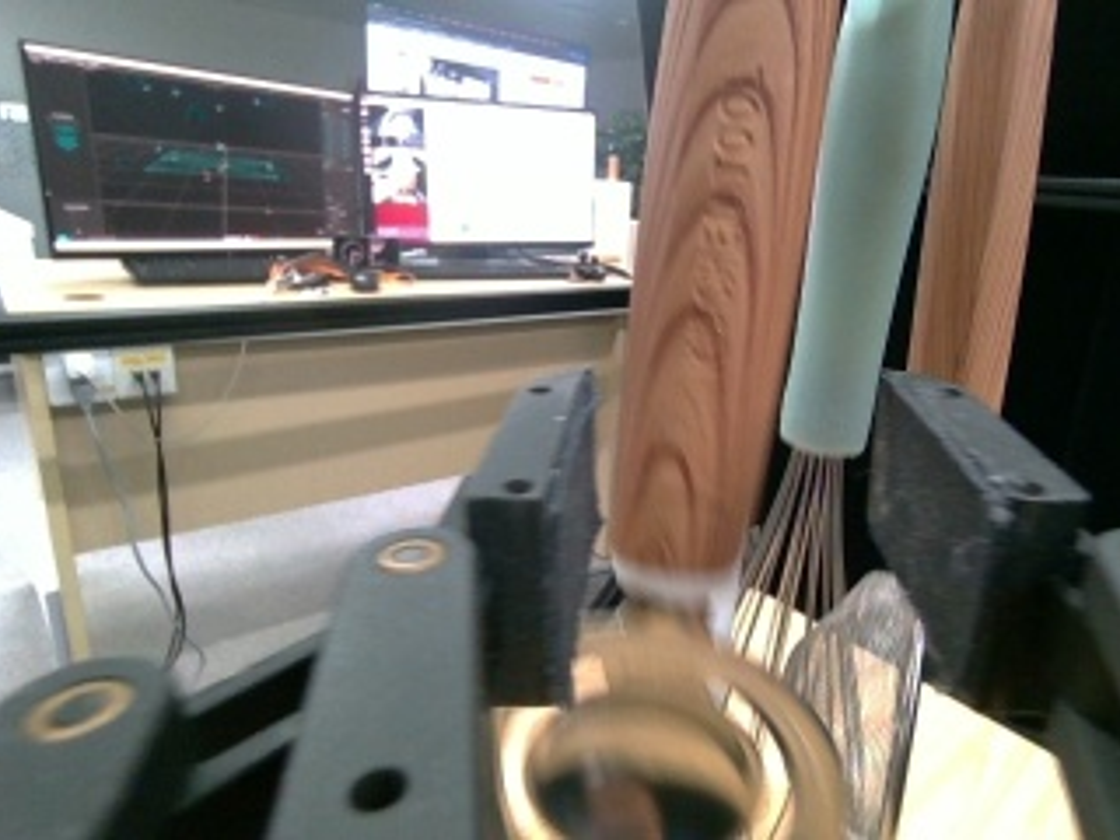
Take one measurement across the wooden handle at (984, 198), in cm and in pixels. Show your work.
Actual size ~ 1.8 cm
Opposite edges: (933, 191), (1030, 205)
Apparent size = sqrt((1030 - 933)**2 + (205 - 191)**2) = 98 px
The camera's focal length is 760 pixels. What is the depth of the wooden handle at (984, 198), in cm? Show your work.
Distance = focal length * actual size / apparent size = 760 * 1.8 / 98 = 14.0 cm
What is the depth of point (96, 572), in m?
1.305
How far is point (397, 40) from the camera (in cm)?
371.6
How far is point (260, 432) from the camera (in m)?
1.408
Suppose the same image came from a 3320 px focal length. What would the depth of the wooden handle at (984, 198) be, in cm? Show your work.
Distance = focal length * actual size / apparent size = 3320 * 1.8 / 98 = 61.0 cm
